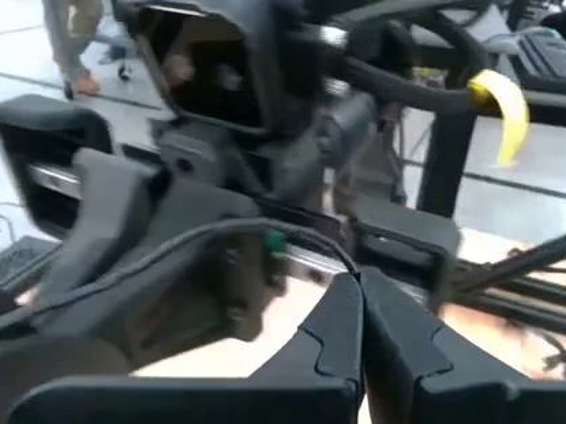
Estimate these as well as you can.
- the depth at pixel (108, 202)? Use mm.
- 146 mm.
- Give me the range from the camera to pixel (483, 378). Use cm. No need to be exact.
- 6 cm.
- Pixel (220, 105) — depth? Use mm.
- 150 mm.
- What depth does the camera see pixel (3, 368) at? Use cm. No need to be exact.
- 10 cm.
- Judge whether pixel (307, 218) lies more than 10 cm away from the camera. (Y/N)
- Y.
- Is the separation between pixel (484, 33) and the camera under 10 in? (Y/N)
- N.
